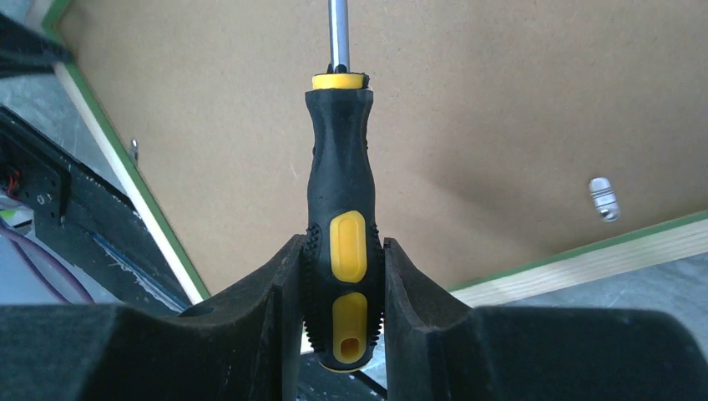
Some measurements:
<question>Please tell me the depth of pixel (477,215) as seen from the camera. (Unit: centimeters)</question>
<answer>about 20.8cm</answer>
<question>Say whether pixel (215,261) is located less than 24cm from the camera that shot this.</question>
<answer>no</answer>
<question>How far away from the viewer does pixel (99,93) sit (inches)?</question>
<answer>about 11.5in</answer>
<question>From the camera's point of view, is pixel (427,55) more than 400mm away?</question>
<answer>no</answer>
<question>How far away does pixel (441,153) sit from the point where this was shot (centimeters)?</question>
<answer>about 19.9cm</answer>
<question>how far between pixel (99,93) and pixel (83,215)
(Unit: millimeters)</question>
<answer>about 147mm</answer>
